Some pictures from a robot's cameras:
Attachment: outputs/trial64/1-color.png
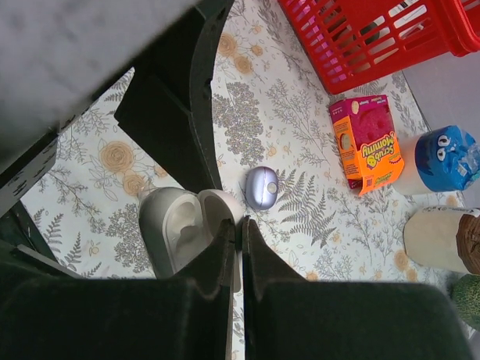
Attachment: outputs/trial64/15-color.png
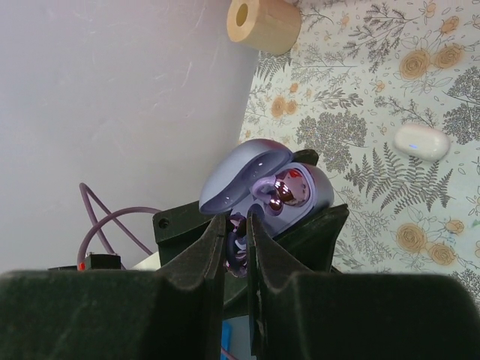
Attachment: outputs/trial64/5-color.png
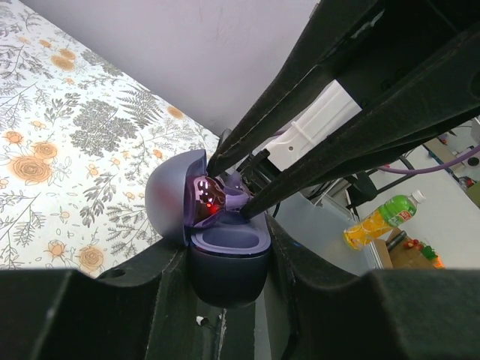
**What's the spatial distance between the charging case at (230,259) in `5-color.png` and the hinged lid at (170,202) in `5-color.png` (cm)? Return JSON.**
{"answer_cm": 2.4}

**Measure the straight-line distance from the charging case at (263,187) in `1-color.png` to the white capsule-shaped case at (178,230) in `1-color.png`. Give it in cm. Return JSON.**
{"answer_cm": 30.3}

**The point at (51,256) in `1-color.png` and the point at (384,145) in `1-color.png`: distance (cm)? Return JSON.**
{"answer_cm": 52.2}

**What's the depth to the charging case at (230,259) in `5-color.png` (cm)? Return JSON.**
{"answer_cm": 8.7}

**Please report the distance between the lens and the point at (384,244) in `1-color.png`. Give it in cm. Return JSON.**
{"answer_cm": 55.8}

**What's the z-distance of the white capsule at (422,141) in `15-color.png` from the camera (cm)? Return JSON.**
{"answer_cm": 36.9}

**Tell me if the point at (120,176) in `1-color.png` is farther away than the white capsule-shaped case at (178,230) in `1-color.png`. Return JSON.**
{"answer": true}

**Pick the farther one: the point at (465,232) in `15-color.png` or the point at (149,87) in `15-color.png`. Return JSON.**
{"answer": "point at (149,87) in `15-color.png`"}

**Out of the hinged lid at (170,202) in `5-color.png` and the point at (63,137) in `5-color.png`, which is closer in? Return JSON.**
{"answer": "hinged lid at (170,202) in `5-color.png`"}

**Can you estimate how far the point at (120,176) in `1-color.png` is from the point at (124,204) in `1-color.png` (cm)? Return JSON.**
{"answer_cm": 3.6}

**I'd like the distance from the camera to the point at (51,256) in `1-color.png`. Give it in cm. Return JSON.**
{"answer_cm": 34.4}

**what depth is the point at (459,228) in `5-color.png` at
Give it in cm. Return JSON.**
{"answer_cm": 207.8}

